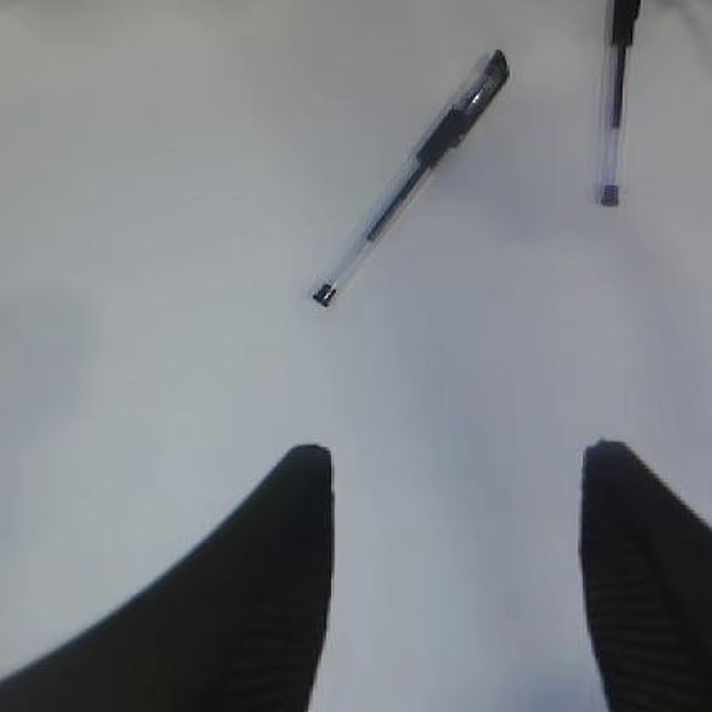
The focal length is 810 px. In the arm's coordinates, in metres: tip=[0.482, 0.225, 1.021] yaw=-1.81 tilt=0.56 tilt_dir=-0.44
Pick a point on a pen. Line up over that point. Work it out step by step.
Pen: pixel (474, 100)
Going straight down, the gripper lands at: (380, 454)
Error right in the picture ≈ 0.041 m
Error up in the picture ≈ 0.167 m
Picture right, in the arm's axes = (cos(yaw), sin(yaw)) = (cos(-1.81), sin(-1.81)) = (-0.237, -0.972)
Picture up, in the arm's axes = (-sin(yaw), cos(yaw)) = (0.972, -0.237)
Move = error right × picture right + error up × picture up = 0.041 × (-0.237, -0.972) + 0.167 × (0.972, -0.237) = (0.153, -0.079) m
Goal = tip + move = (0.482, 0.225) + (0.153, -0.079) = (0.635, 0.146) m
Length of the move = √(0.153² + (-0.079)²) = 0.172 m
Lined up before the move (within 0.02 m)? 0.172 ≥ 0.02, so no
